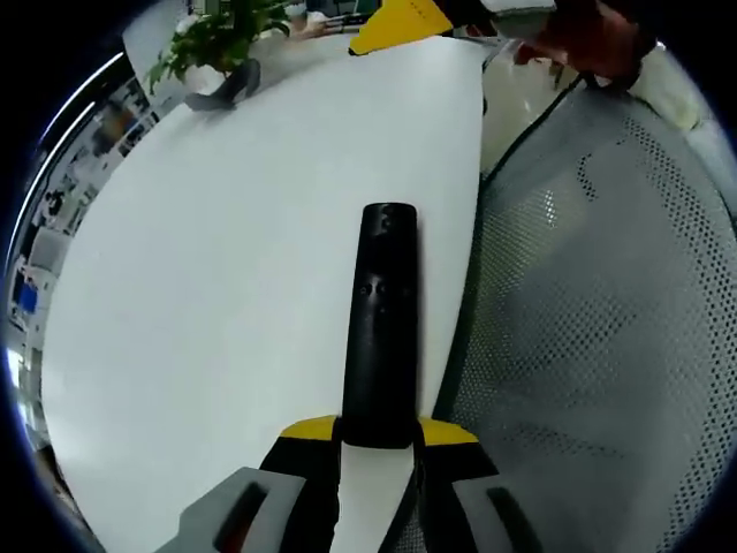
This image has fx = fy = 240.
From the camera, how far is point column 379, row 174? about 18.8 centimeters
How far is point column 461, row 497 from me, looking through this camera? about 4.6 centimeters
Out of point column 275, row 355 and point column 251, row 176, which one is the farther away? point column 251, row 176
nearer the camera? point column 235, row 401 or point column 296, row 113 point column 235, row 401
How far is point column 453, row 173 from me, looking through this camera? about 18.8 centimeters
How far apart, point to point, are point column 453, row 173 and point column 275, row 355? about 20.0 centimeters
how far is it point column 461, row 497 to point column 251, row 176 about 27.8 centimeters
